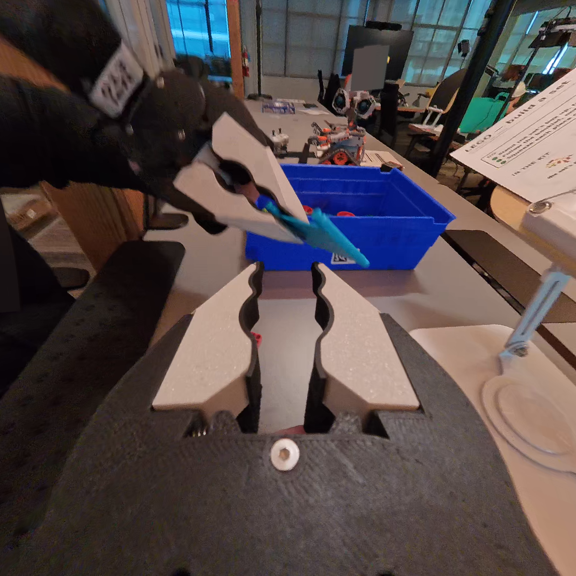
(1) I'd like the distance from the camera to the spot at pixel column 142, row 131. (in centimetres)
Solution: About 17.6 cm.
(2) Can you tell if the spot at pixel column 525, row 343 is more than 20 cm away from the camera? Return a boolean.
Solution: True
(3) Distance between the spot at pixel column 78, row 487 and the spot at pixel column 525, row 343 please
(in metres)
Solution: About 0.382 m.
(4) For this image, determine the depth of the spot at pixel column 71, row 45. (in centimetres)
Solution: About 12.0 cm.
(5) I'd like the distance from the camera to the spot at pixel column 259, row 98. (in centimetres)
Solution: About 224.9 cm.
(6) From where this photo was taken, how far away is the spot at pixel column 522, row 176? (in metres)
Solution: About 0.224 m.
